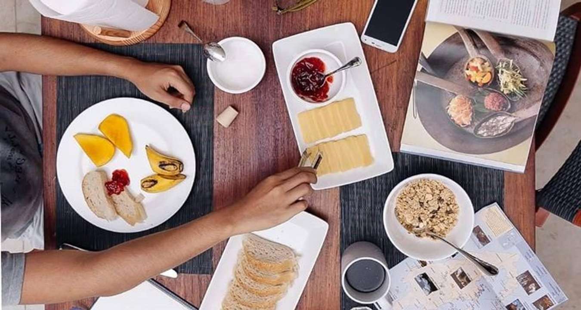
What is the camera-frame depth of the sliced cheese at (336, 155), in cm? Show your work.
Edge pixels: (308, 150), (366, 136)
True size across the view ≈ 10.6 cm
Size in the image = √((366 - 308)² + (150 - 136)²) = 60 px
Focal length ≈ 560 px
Depth = focal length · true size / size in the image = 560 · 10.6 / 60 = 98.9 cm
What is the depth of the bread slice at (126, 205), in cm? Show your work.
Edge pixels: (121, 191), (138, 224)
True size across the view ≈ 6.4 cm
Size in the image = √((138 - 121)² + (224 - 191)²) = 37 px
Depth = focal length · true size / size in the image = 560 · 6.4 / 37 = 96.9 cm
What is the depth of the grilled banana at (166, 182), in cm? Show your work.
Edge pixels: (141, 180), (184, 180)
True size across the view ≈ 7.6 cm
Size in the image = 184 - 141 = 43 px
Depth = focal length · true size / size in the image = 560 · 7.6 / 43 = 99.0 cm
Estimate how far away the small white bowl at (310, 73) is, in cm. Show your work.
Edge pixels: (287, 78), (346, 78)
True size across the view ≈ 10.1 cm
Size in the image = 346 - 287 = 59 px
Depth = focal length · true size / size in the image = 560 · 10.1 / 59 = 95.9 cm
